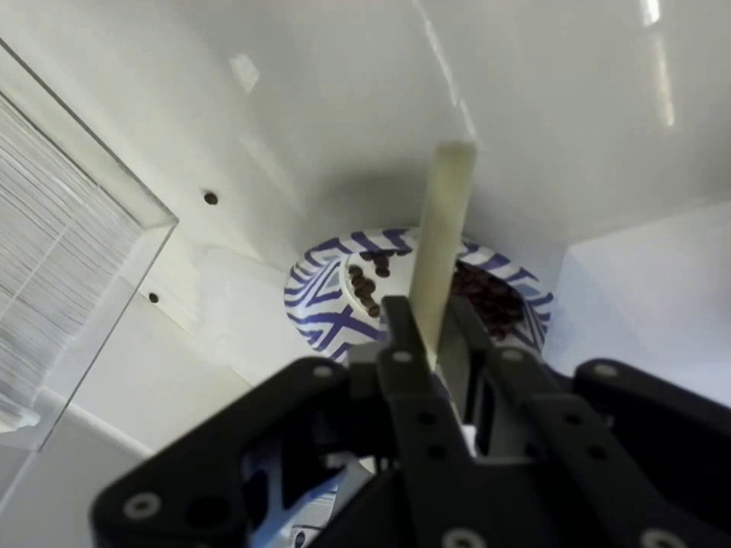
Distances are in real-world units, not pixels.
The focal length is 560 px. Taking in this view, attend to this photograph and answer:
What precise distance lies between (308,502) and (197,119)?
0.714ft

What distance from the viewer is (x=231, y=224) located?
34.3 centimetres

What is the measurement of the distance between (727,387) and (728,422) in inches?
10.47

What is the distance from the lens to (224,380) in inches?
21.81

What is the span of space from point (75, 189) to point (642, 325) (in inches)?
13.03

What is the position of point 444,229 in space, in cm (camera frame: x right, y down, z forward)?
(2.1, -1.2, 15.6)

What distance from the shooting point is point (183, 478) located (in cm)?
8.7

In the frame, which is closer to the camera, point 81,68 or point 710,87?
point 710,87

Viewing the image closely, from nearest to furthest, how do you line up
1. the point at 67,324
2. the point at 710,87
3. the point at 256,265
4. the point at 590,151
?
the point at 710,87 → the point at 590,151 → the point at 67,324 → the point at 256,265

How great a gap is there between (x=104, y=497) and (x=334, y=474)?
0.054 meters

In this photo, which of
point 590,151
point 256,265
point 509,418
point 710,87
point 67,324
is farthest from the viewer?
point 256,265

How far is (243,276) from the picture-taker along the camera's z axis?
1.282 ft

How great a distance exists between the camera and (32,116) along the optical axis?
0.989ft

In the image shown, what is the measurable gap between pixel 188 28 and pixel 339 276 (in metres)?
0.161

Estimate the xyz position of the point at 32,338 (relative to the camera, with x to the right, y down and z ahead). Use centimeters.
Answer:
(-18.2, 3.5, 29.2)

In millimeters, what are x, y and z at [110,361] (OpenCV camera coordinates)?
(-227, 78, 481)

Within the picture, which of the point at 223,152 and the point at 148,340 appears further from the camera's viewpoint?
the point at 148,340

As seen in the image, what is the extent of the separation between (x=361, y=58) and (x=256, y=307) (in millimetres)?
243

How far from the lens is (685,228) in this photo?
0.828 ft

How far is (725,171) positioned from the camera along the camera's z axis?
0.225 meters

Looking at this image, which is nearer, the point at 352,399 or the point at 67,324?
the point at 352,399

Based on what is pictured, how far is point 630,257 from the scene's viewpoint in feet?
0.901

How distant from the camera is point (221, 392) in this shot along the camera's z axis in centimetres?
55.6
